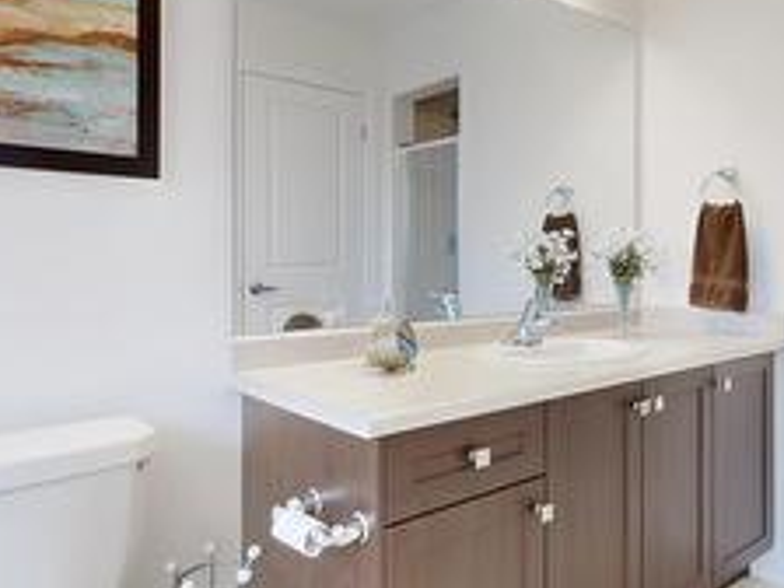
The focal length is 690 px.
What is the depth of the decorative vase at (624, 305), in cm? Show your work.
Edges: (625, 278), (627, 338)
Physical size ≈ 21.8 cm
Size in pixels = √((627 - 625)² + (338 - 278)²) = 60 px
Depth = focal length · physical size / size in pixels = 690 · 21.8 / 60 = 250.7 cm
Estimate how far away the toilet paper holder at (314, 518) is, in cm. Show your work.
Edges: (274, 540), (365, 511)
Physical size ≈ 17.6 cm
Size in pixels = √((365 - 274)² + (540 - 511)²) = 96 px
Depth = focal length · physical size / size in pixels = 690 · 17.6 / 96 = 126.5 cm
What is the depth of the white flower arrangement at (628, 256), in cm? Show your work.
Edges: (595, 253), (658, 253)
Physical size ≈ 22.7 cm
Size in pixels = 658 - 595 = 63 px
Depth = focal length · physical size / size in pixels = 690 · 22.7 / 63 = 248.6 cm
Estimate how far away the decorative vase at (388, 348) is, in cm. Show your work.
Edges: (391, 316), (391, 374)
Physical size ≈ 13.7 cm
Size in pixels = 374 - 316 = 58 px
Depth = focal length · physical size / size in pixels = 690 · 13.7 / 58 = 163.0 cm
